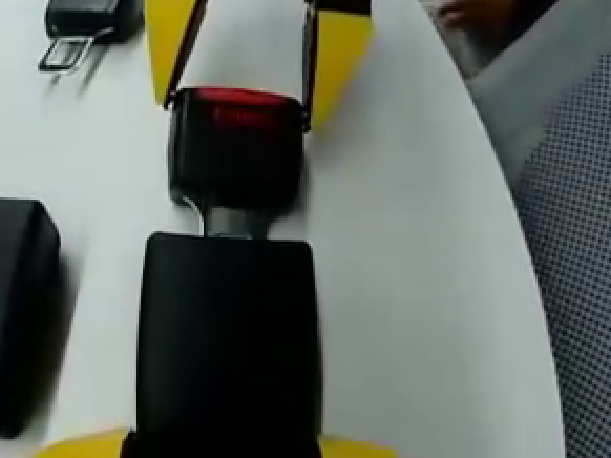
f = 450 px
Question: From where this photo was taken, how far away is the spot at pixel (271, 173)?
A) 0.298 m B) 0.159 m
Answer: B)

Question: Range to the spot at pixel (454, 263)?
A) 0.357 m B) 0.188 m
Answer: B)

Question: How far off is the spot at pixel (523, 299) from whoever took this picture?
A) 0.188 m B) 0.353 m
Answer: A)

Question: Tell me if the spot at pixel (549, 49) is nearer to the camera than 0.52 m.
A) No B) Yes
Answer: B)

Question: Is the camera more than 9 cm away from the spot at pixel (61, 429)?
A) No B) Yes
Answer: B)

